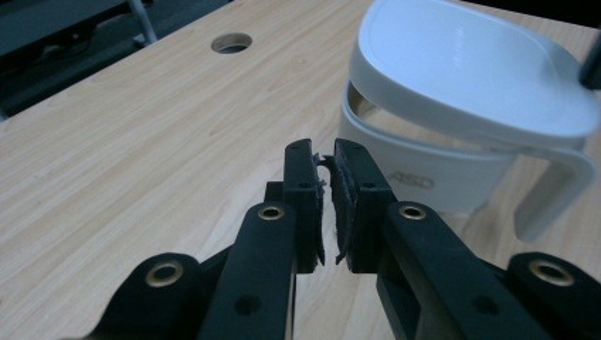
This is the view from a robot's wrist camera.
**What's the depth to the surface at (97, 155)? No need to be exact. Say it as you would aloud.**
Twenty-six centimetres.

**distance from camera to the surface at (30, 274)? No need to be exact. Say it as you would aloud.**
Nineteen centimetres.

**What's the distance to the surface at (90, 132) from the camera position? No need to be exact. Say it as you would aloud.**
Twenty-seven centimetres.

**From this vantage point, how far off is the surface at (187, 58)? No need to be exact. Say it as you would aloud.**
Thirty-four centimetres.

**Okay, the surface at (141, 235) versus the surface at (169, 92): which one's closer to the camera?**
The surface at (141, 235).

